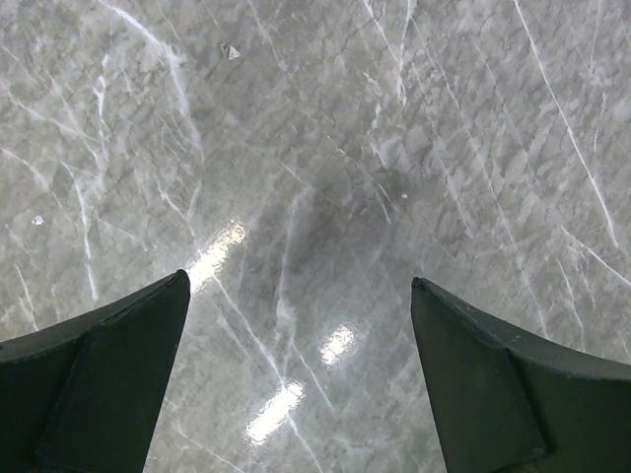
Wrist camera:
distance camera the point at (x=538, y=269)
Around 293 millimetres.
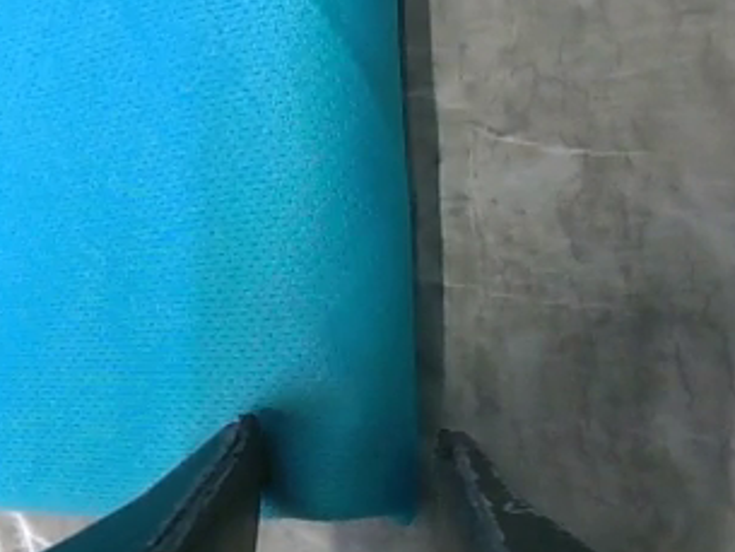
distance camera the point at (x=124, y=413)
Around 164 millimetres.
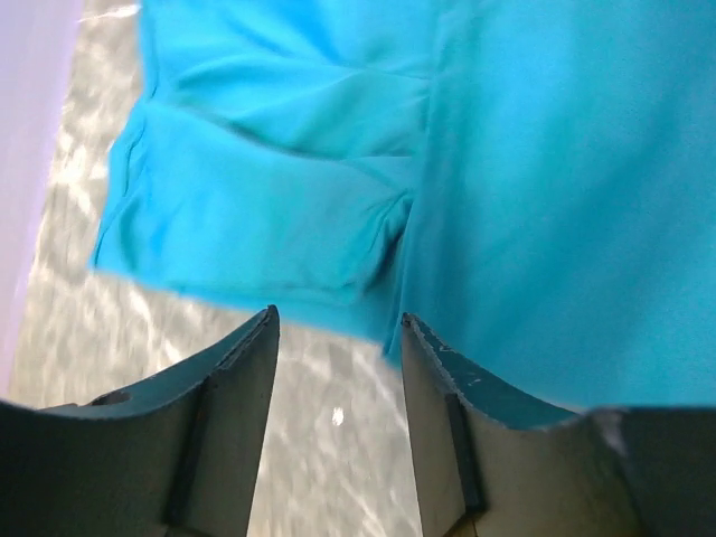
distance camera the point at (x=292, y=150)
Around 241 millimetres.
